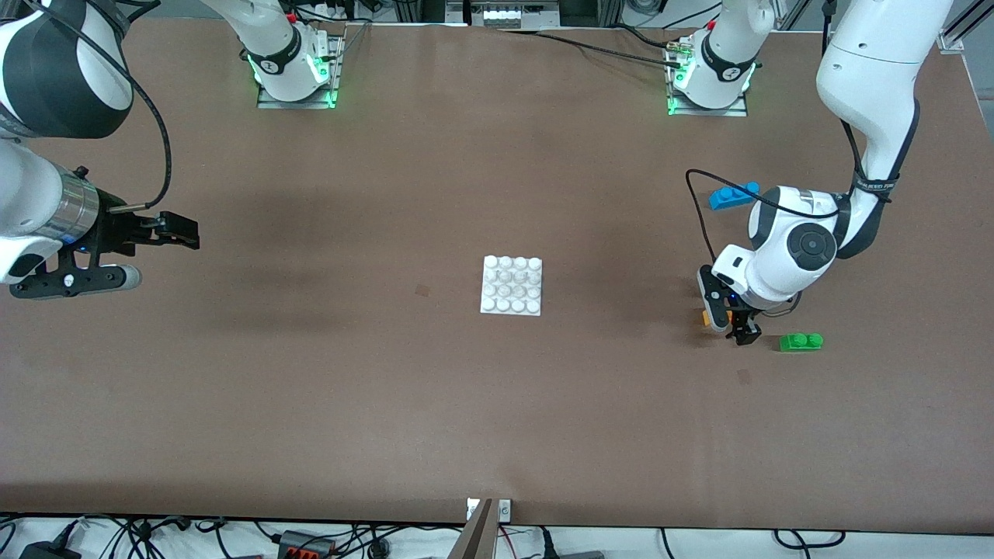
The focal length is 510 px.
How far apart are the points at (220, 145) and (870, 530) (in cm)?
162.1
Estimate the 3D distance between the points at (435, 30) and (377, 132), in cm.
33.6
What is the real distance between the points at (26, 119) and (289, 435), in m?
0.722
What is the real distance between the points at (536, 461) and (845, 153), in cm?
103.4
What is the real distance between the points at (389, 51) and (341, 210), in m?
0.464
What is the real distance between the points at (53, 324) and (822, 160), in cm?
177.8
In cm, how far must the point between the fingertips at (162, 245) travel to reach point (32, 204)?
24.9
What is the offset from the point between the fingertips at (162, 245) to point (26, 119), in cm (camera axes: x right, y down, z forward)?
6.4, -9.2, -27.9
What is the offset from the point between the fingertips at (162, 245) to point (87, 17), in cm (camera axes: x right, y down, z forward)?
10.7, -19.0, -26.6
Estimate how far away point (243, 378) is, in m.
1.049
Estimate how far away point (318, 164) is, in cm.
121.3
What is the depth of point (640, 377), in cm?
105.0
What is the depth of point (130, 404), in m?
1.031
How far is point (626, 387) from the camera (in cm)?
104.4
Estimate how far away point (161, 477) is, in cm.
98.9
